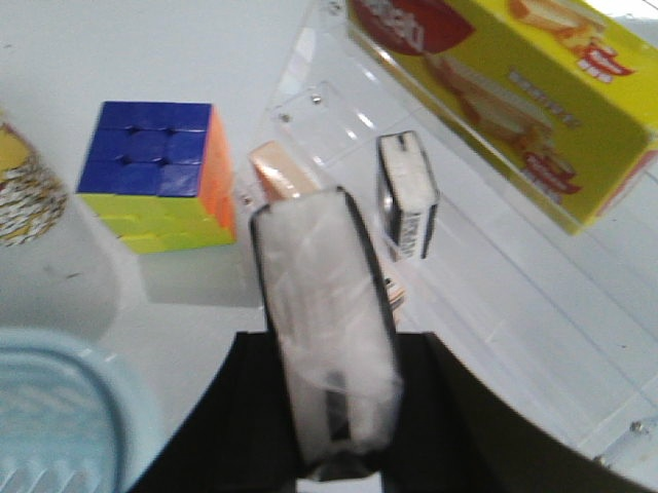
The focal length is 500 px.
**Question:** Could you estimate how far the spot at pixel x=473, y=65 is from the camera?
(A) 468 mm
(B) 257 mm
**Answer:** (B) 257 mm

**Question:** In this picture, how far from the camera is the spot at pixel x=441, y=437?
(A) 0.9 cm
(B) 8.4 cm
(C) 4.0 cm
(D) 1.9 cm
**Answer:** (B) 8.4 cm

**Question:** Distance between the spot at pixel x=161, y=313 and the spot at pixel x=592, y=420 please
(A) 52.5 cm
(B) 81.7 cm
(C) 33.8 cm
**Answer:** (C) 33.8 cm

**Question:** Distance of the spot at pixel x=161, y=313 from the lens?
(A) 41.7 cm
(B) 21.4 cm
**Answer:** (A) 41.7 cm

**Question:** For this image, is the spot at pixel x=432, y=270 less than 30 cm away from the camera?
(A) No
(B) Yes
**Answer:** (A) No

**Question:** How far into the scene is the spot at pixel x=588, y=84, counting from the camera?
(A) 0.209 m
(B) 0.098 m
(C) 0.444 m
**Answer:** (A) 0.209 m

